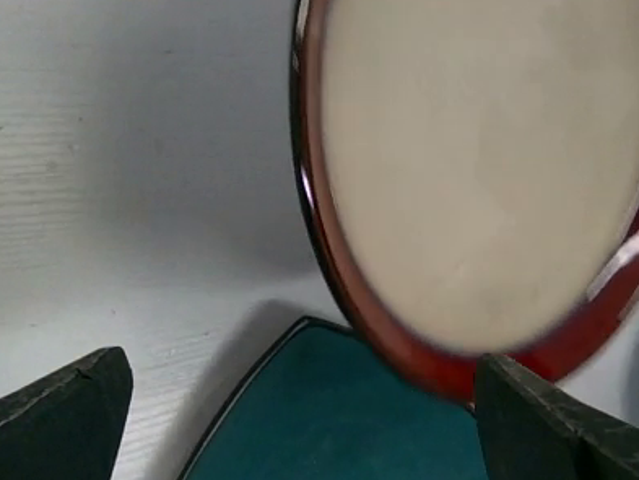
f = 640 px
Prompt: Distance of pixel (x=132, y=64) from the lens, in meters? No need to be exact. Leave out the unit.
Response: 0.27

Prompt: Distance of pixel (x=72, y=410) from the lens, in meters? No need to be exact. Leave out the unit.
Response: 0.12

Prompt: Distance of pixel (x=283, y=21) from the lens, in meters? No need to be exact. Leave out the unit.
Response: 0.31

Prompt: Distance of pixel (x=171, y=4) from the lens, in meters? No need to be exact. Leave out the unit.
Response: 0.28

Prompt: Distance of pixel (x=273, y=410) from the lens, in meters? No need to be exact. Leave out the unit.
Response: 0.28

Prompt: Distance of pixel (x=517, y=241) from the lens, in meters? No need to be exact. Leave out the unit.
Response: 0.22

